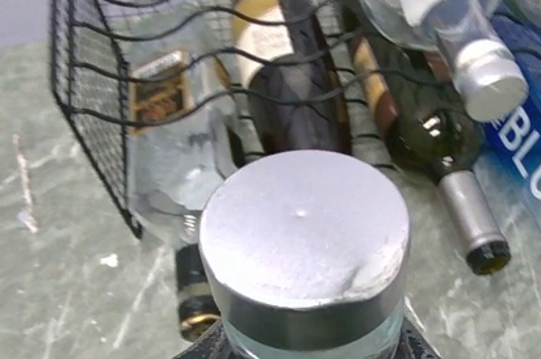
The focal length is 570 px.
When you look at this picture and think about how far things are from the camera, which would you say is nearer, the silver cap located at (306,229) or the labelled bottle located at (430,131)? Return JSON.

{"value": "silver cap"}

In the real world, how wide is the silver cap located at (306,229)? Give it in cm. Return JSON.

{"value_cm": 3.1}

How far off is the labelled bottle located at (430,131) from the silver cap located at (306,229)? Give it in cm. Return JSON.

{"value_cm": 32.7}

